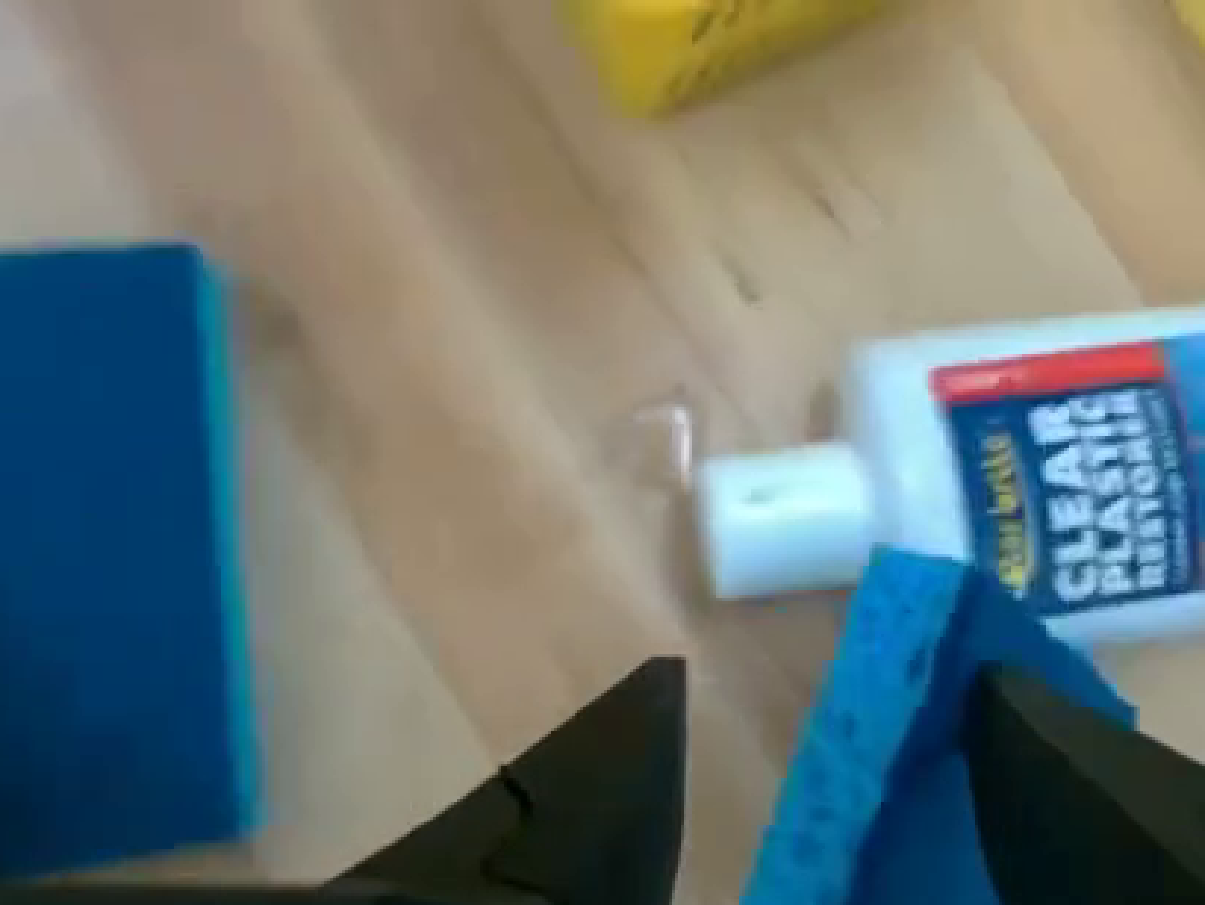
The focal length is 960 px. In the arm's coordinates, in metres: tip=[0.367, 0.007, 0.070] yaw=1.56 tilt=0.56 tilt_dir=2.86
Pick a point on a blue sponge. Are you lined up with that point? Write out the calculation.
Blue sponge: pixel (894, 773)
Where the gripper would land: (831, 698)
Offset right in the image ~ 0.006 m
Offset up in the image ~ -0.009 m
Image right, in the arm's axes = (cos(yaw), sin(yaw)) = (cos(1.56), sin(1.56)) = (0.011, 1.000)
Image up, in the arm's axes = (-sin(yaw), cos(yaw)) = (-1.000, 0.011)
Move = offset right * image right + offset up * image up = 0.006 * (0.011, 1.000) + (-0.009) * (-1.000, 0.011) = (0.009, 0.006) m
Goal = tip + move = (0.367, 0.007) + (0.009, 0.006) = (0.376, 0.013) m
Length of the move = sqrt(0.009**2 + 0.006**2) = 0.011 m
Lined up (within 0.02 m)? 0.011 < 0.02, so yes
